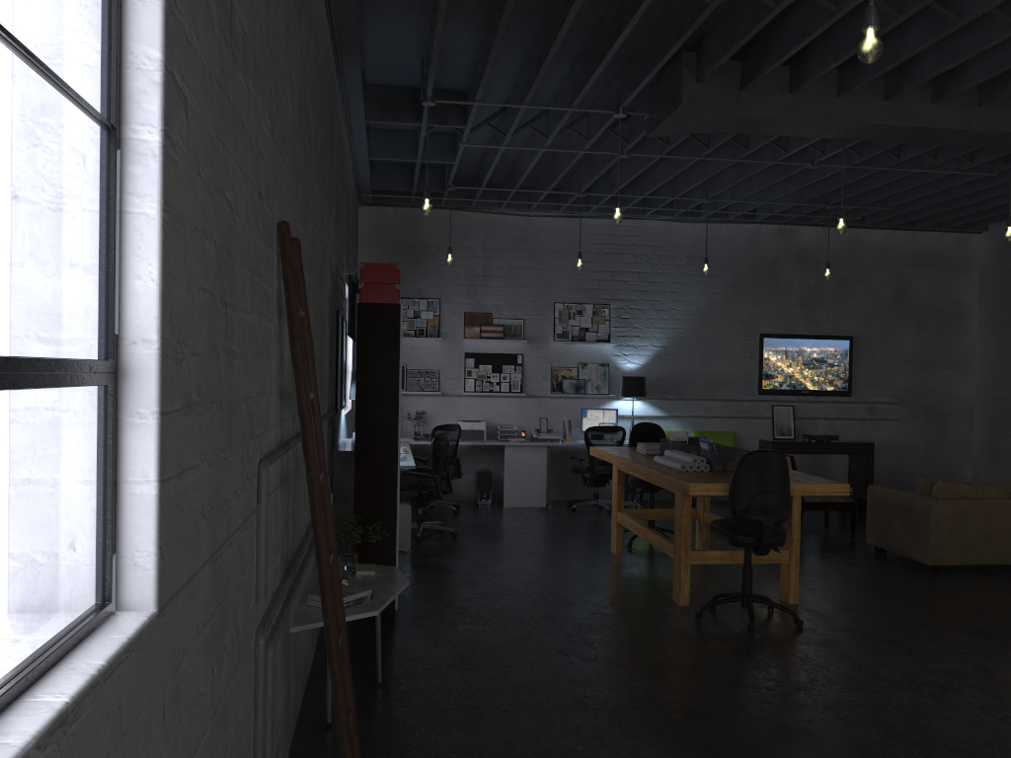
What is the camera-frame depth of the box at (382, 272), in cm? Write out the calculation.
Edge pixels: (359, 272), (400, 273)
Real size across the line of sight ≈ 26.7 cm
Apparent size = √((400 − 359)² + (273 − 272)²) = 41 px
Focal length ≈ 880 px
Distance from the camera = focal length × real size ÷ apparent size = 880 × 26.7 ÷ 41 = 573.1 cm
